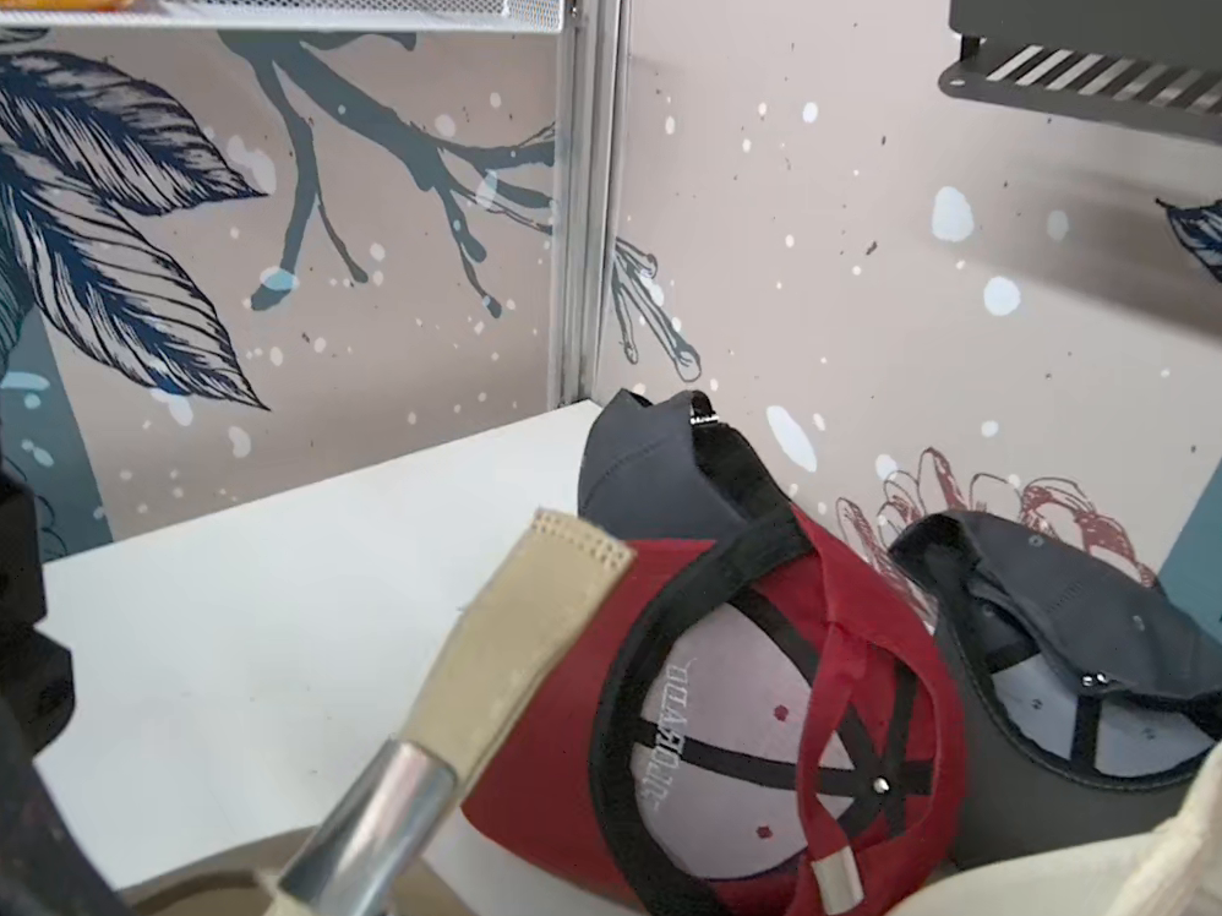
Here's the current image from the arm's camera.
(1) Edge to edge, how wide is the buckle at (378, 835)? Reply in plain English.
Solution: About 11 mm across.
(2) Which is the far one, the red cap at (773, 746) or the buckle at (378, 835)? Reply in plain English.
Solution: The red cap is further.
